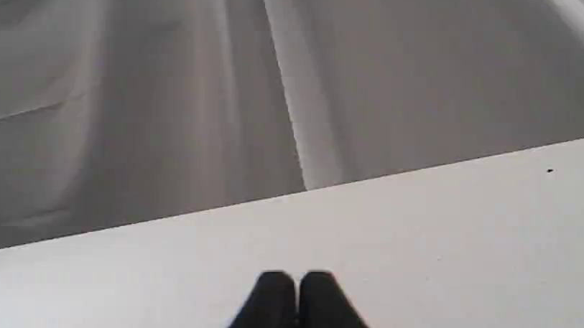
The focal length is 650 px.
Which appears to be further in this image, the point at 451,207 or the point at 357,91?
the point at 357,91

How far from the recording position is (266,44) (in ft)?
3.516

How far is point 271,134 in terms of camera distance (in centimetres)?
113.6

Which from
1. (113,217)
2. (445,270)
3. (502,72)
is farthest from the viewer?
(113,217)

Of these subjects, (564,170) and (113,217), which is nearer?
(564,170)

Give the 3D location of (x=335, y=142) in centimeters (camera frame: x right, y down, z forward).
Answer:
(7.5, -3.7, 111.7)

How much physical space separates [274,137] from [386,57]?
0.802ft

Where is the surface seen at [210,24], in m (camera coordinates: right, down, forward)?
(-0.137, -0.234, 1.082)

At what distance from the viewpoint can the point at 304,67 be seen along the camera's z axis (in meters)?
1.071

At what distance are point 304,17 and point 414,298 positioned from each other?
0.643 m

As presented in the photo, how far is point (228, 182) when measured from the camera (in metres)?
1.196

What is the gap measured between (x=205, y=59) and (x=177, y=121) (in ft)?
0.443

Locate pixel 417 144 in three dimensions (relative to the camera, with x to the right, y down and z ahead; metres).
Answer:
(0.211, -0.033, 1.083)

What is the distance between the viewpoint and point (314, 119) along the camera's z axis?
1.107 m

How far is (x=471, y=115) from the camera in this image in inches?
41.09

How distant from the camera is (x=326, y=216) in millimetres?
650

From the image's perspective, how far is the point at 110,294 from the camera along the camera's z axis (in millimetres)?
611

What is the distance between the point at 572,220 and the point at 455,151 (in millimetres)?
544

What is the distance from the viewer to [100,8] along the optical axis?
1.125 metres

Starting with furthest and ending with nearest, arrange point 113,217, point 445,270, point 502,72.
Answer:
point 113,217 > point 502,72 > point 445,270

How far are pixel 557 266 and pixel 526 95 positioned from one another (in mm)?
584

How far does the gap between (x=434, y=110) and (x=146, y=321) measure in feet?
2.138

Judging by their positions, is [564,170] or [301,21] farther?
[301,21]
